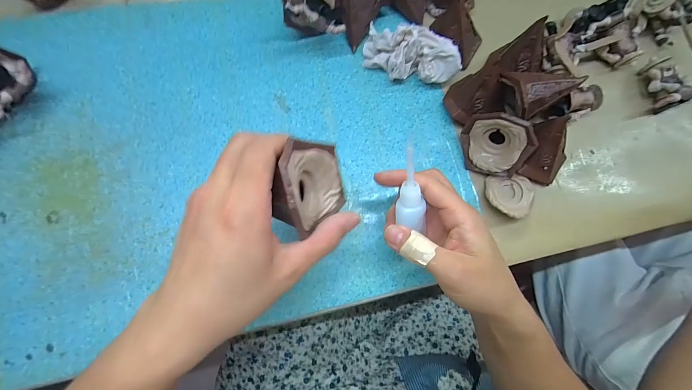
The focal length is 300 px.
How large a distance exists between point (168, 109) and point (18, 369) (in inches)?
10.85

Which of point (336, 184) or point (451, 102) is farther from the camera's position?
point (451, 102)

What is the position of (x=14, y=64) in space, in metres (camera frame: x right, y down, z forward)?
(-0.315, -0.124, 0.288)

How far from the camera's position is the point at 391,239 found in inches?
9.12

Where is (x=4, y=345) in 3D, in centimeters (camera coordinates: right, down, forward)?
(-30.9, 13.6, 27.4)

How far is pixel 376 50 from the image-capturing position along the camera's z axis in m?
0.342

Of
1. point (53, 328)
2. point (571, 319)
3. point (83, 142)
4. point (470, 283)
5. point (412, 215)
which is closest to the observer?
point (470, 283)

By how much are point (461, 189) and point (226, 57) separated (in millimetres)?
300

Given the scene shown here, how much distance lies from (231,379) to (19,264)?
0.251 m

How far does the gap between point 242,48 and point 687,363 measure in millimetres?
551

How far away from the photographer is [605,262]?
45.9 centimetres

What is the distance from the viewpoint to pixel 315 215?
0.203 meters

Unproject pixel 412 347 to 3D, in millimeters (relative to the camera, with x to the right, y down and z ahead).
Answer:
(97, 220, 438)

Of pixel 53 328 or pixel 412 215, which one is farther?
pixel 53 328

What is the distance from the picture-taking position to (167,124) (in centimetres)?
32.6

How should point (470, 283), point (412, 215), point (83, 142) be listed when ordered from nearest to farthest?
point (470, 283) < point (412, 215) < point (83, 142)

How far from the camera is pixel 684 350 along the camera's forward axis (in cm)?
29.0

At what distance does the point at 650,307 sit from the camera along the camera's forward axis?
1.389ft

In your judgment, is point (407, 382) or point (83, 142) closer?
point (83, 142)

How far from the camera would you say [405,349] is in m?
0.437

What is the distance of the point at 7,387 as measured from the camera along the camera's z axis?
0.879 ft

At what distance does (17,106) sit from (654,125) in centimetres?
69.7

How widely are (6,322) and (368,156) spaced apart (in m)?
0.374
